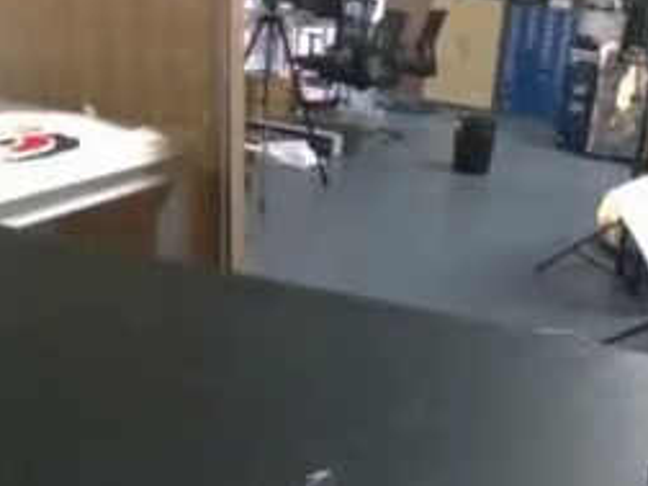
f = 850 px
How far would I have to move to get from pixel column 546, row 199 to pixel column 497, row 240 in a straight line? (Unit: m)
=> Roughly 1.08 m.
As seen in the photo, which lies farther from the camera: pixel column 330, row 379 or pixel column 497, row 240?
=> Looks like pixel column 497, row 240.
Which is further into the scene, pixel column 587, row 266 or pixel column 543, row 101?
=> Looks like pixel column 543, row 101.
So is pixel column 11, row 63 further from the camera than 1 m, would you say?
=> yes
